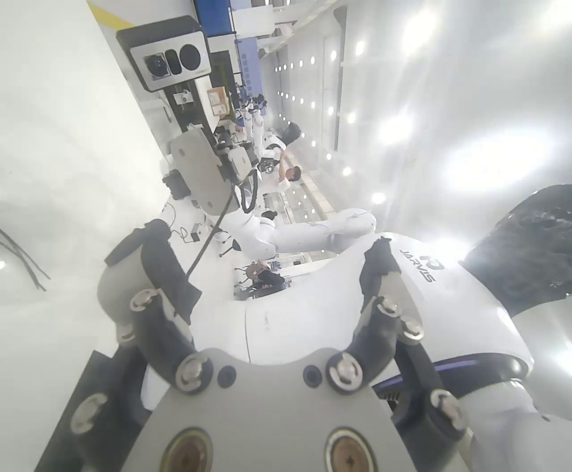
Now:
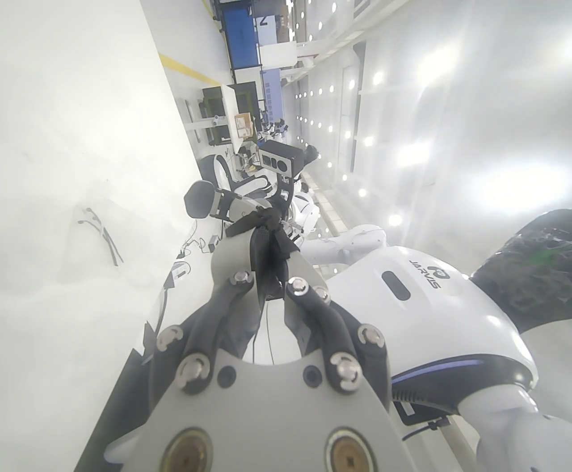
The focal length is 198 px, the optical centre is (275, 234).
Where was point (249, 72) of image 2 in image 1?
[222, 41]
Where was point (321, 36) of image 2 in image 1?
[300, 1]
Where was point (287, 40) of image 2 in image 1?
[262, 4]
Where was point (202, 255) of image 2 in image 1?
[185, 246]
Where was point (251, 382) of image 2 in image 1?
on the gripper
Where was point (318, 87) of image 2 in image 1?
[298, 59]
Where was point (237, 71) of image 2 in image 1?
[209, 40]
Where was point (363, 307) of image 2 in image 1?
[350, 305]
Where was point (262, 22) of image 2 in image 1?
out of view
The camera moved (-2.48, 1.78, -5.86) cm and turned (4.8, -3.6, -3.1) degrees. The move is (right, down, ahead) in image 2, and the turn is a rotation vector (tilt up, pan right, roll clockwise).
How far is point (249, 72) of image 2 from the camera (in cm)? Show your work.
Same point in image 1: (222, 41)
Lens distortion: small
With the camera's turn undone = (222, 41) rotated by (-4.8, 3.6, 3.1) degrees = (248, 71)
Shift in x = 248 - 249 = -1 px, too small to triangulate
Depth ≈ 510.3 cm
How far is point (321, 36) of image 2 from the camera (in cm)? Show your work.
Same point in image 1: (300, 1)
Lens distortion: small
With the camera's turn undone = (300, 1) rotated by (-4.8, 3.6, 3.1) degrees = (321, 37)
Shift in y = 37 - 36 = 1 px, too small to triangulate
Depth ≈ 549.3 cm
